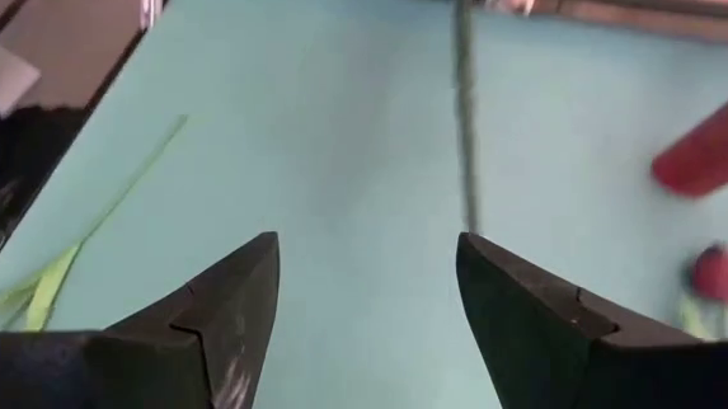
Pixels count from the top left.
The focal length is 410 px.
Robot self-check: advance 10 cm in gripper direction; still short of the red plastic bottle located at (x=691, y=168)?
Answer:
Yep
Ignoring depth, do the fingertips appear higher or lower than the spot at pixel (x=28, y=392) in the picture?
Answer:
Higher
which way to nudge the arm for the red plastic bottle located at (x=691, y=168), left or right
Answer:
Right
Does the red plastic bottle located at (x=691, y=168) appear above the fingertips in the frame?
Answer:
Yep
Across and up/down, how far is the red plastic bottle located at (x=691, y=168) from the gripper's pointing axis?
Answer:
30.4 cm to the right / 5.8 cm down
